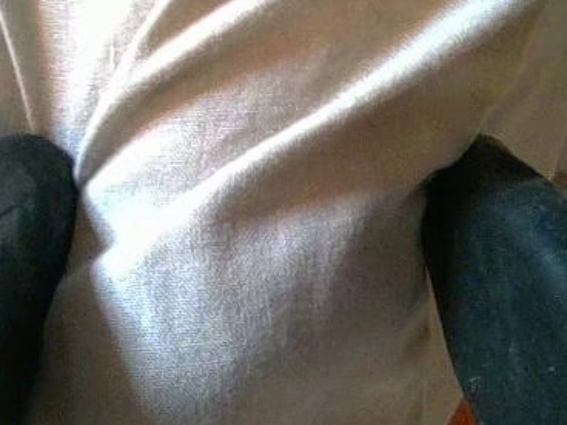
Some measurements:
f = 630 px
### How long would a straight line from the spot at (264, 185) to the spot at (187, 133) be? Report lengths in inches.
0.5 inches

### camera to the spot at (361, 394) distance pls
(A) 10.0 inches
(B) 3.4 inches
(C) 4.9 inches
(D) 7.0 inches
(B)

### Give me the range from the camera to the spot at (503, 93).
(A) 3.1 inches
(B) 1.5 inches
(A)

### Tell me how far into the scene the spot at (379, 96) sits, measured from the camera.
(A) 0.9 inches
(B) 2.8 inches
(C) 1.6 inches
(B)

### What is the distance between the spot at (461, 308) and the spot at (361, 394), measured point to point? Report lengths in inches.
0.7 inches

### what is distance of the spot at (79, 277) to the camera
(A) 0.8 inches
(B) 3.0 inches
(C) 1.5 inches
(B)

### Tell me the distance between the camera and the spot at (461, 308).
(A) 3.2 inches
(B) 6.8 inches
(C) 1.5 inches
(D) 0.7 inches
(A)

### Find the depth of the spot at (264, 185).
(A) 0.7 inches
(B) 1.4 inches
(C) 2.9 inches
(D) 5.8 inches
(C)

